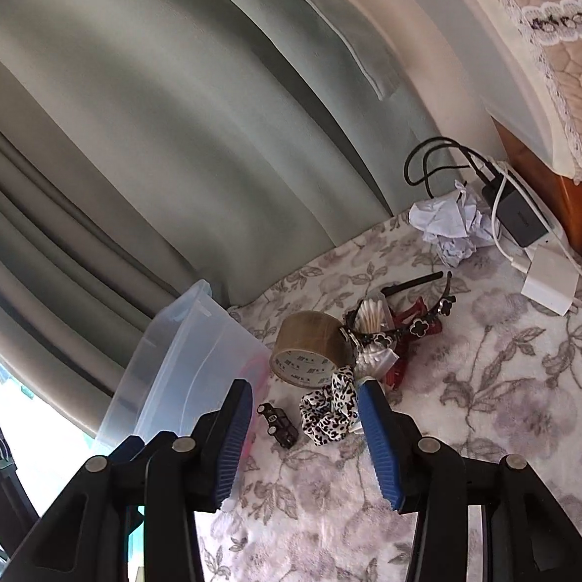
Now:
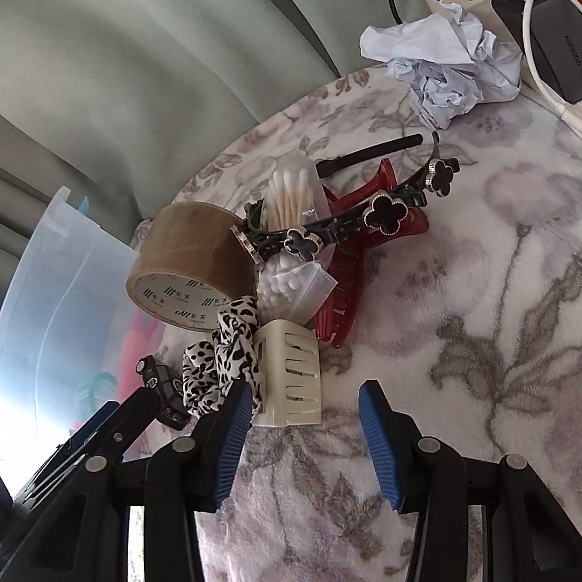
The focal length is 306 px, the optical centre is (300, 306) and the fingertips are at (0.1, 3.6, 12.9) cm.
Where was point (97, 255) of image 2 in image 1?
[228, 332]
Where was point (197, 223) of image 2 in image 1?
[317, 324]
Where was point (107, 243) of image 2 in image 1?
[232, 325]
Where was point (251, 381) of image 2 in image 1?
[353, 411]
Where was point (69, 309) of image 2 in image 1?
[207, 370]
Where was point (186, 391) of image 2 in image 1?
[305, 419]
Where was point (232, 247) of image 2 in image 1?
[336, 337]
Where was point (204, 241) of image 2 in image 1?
[320, 335]
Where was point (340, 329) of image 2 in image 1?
[396, 382]
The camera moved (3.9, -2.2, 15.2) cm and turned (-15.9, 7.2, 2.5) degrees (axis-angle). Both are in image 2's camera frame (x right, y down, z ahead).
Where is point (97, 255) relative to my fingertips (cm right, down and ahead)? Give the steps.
Match in image 1: (228, 332)
Lens distortion: too large to triangulate
Depth ≈ 23.9 cm
Right of the camera ≈ -19.1 cm
Down from the camera ≈ -4.9 cm
Offset = (right, down, depth) - fingertips = (-19.1, -4.9, 23.9) - (0.1, 3.6, 12.9) = (-19.2, -8.5, 11.0) cm
Between the fingers? no
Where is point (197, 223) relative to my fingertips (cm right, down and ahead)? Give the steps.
Match in image 1: (317, 324)
Lens distortion: too large to triangulate
Depth ≈ 17.2 cm
Right of the camera ≈ -6.2 cm
Down from the camera ≈ -5.0 cm
Offset = (right, down, depth) - fingertips = (-6.2, -5.0, 17.2) - (0.1, 3.6, 12.9) = (-6.3, -8.6, 4.3) cm
Between the fingers? no
